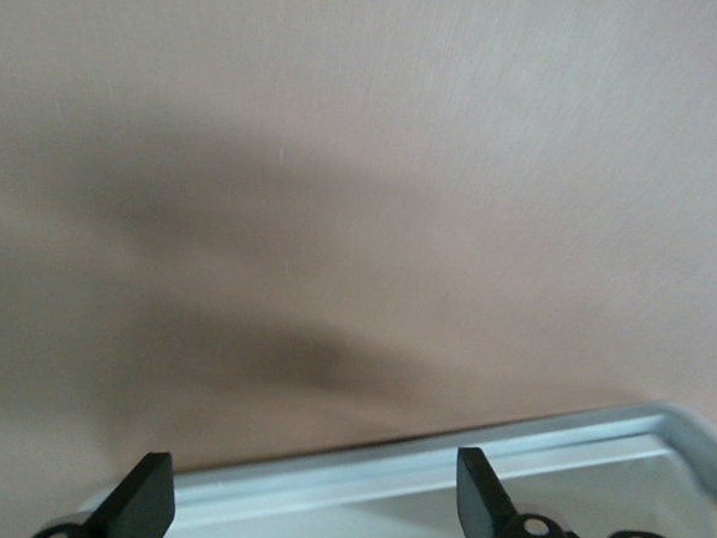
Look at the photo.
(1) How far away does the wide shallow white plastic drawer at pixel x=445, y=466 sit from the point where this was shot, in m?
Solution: 0.218
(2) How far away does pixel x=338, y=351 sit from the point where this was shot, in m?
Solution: 0.217
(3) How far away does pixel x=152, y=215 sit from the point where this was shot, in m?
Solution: 0.195
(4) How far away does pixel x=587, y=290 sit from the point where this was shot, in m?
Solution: 0.210
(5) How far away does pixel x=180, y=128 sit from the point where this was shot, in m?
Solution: 0.184
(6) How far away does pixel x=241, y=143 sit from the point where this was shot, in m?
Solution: 0.187
